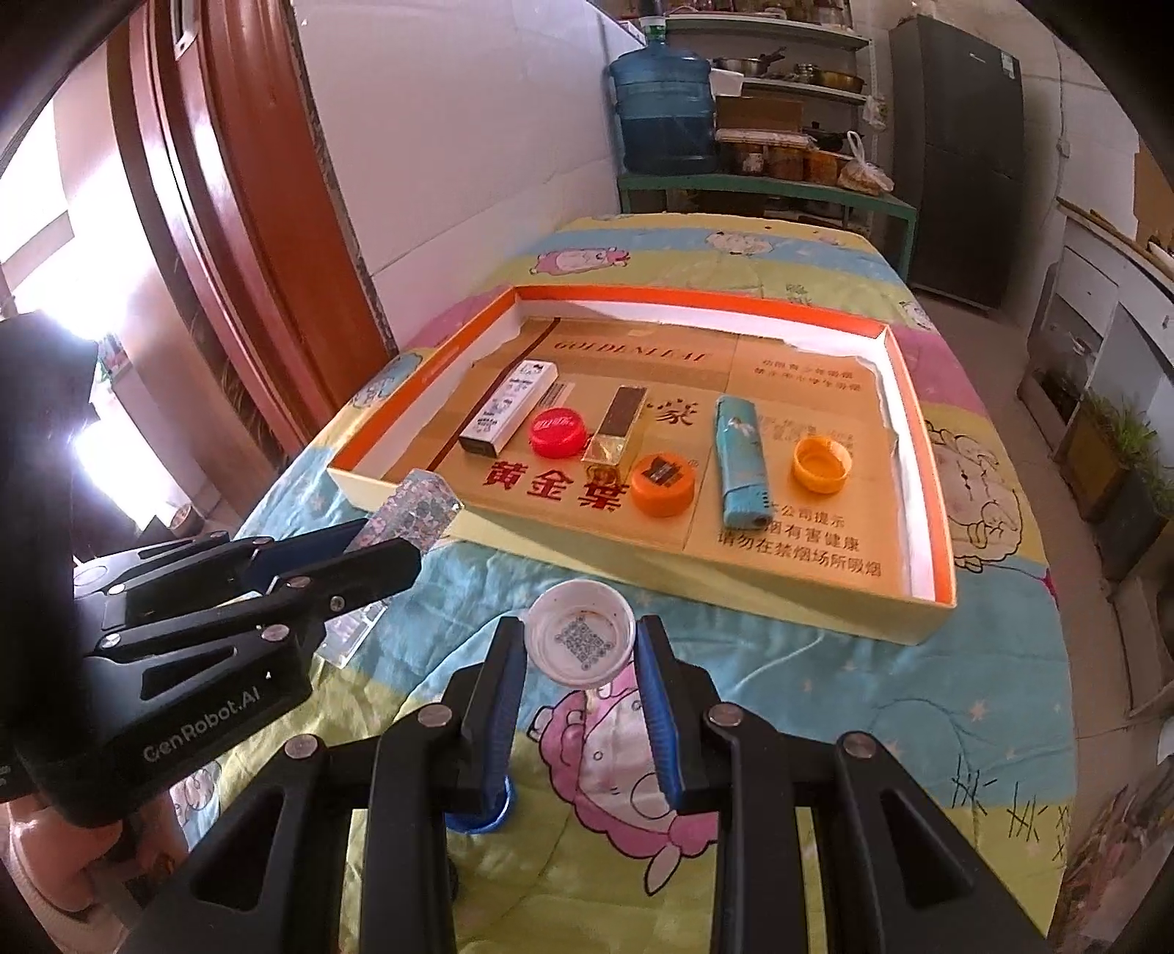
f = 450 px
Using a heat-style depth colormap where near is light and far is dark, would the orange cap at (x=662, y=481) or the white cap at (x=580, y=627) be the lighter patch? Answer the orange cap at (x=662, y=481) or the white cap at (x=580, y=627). The white cap
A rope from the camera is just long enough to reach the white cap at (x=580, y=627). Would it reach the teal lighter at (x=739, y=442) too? No
